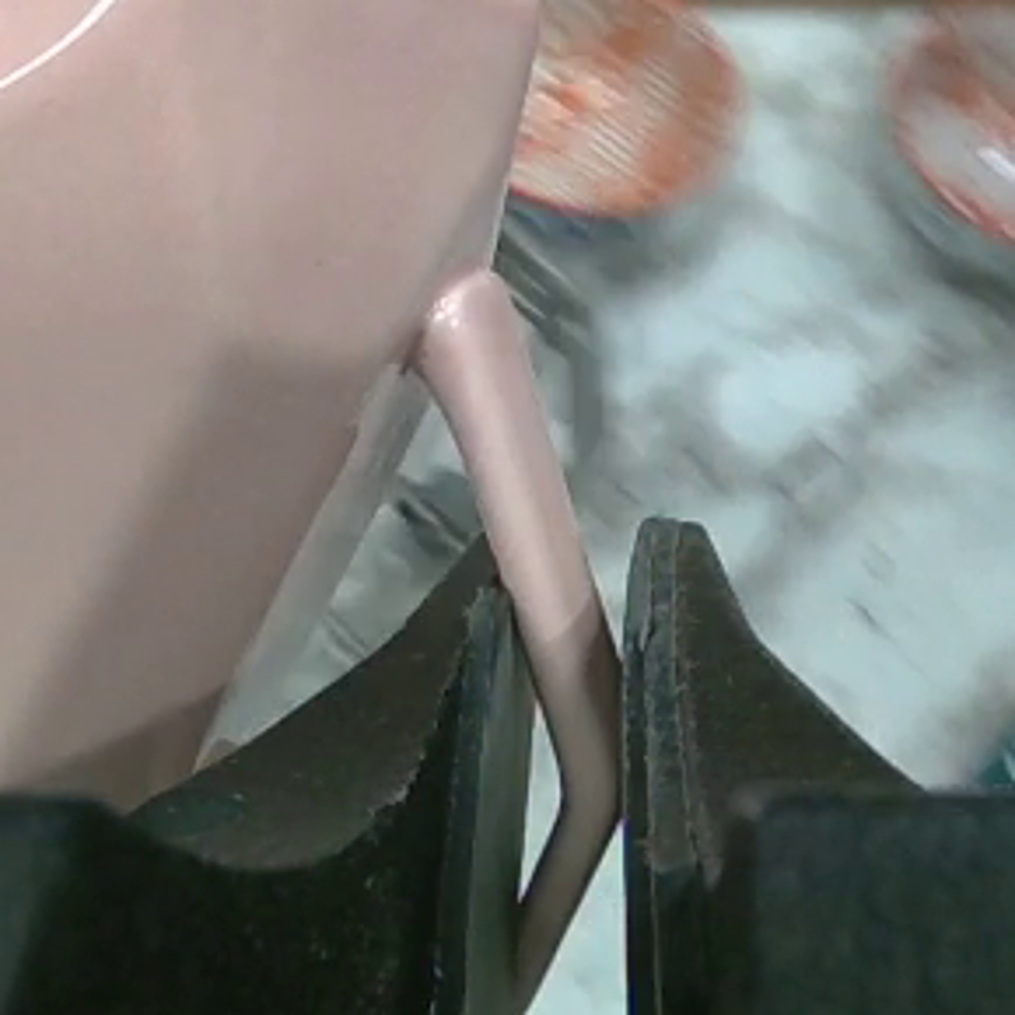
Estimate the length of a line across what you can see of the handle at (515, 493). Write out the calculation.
True size ≈ 5.6 cm
Edge pixels: (481, 270), (577, 900)
Size in pixels = √((577 - 481)² + (900 - 270)²) = 637 px
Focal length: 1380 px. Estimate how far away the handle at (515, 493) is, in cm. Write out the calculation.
Distance from the camera = focal length × true size / size in pixels = 1380 × 5.6 / 637 = 12.1 cm
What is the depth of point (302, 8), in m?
0.092
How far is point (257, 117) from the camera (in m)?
0.092
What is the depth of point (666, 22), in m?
0.514
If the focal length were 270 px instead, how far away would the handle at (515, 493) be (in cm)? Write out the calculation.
Distance from the camera = focal length × true size / size in pixels = 270 × 5.6 / 637 = 2.4 cm
